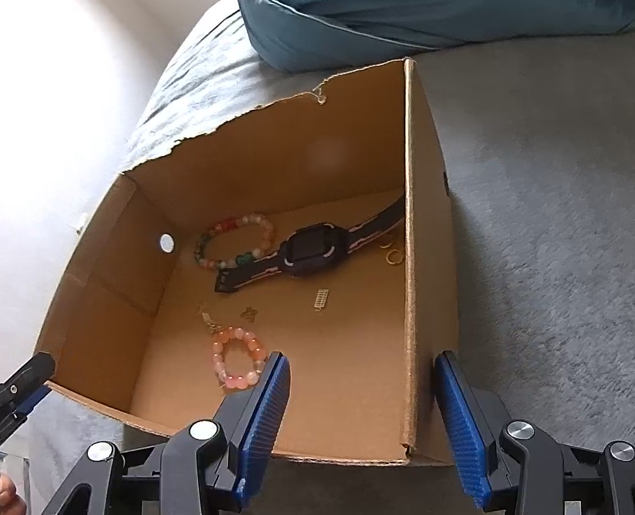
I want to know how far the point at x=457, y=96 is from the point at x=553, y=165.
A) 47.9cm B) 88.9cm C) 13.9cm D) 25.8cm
C
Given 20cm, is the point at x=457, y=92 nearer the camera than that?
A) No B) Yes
A
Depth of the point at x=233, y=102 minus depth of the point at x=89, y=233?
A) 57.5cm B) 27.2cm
B
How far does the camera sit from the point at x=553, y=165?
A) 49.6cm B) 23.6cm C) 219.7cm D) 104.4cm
B
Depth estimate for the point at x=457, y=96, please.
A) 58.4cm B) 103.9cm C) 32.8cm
C
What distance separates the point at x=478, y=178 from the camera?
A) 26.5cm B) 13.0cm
A
